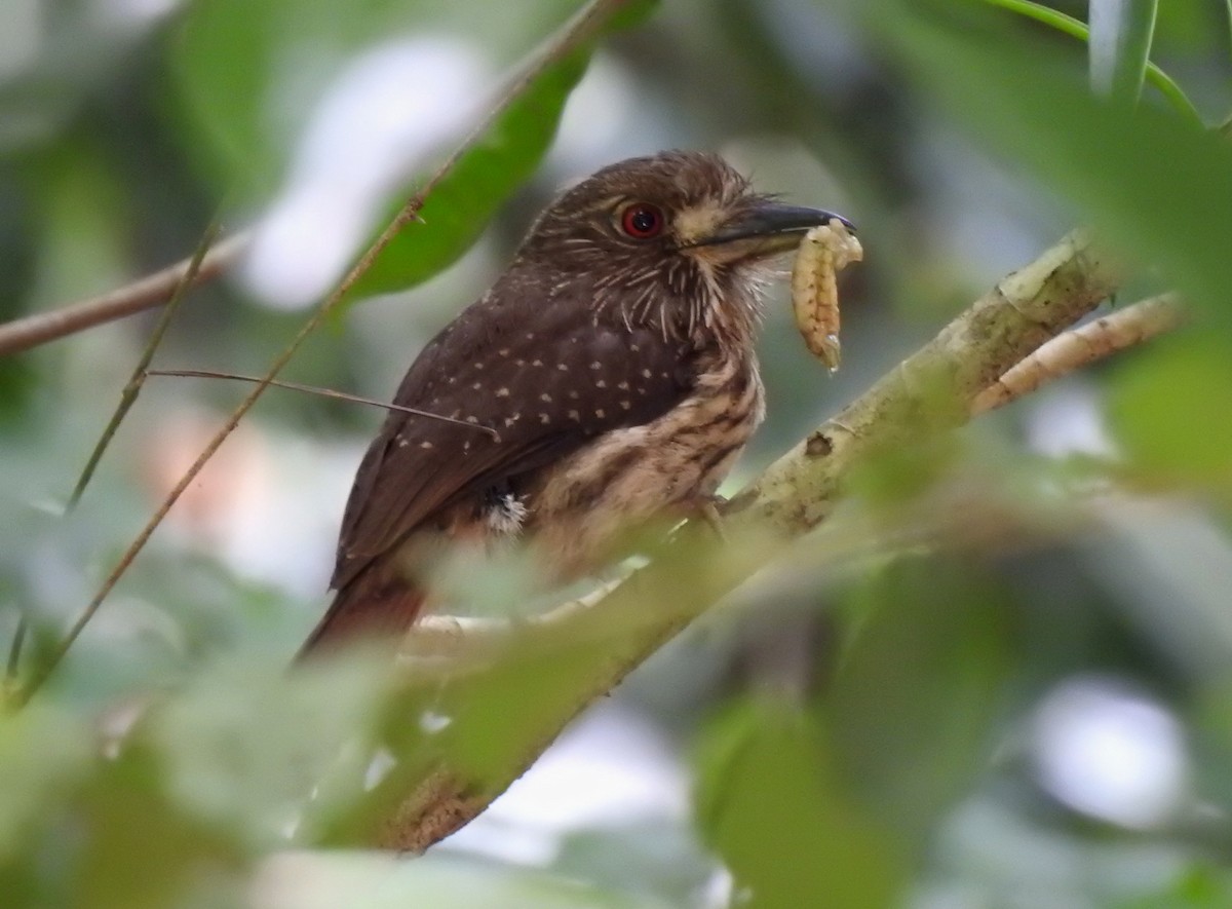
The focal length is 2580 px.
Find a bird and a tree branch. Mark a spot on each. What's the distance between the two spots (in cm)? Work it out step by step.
Bird: at (571, 390), depth ≈ 61.2 cm
Tree branch: at (778, 510), depth ≈ 50.1 cm
Offset in the image plane ≈ 5.0 cm
Depth offset = 61.2 - 50.1 = 11.1 cm
Total distance = sqrt(offset in the image plane^2 + depth offset^2) = sqrt(5.0^2 + 11.1^2) = 12.2 cm
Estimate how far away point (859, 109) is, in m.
0.779
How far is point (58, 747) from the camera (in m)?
0.303
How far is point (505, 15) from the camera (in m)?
0.311
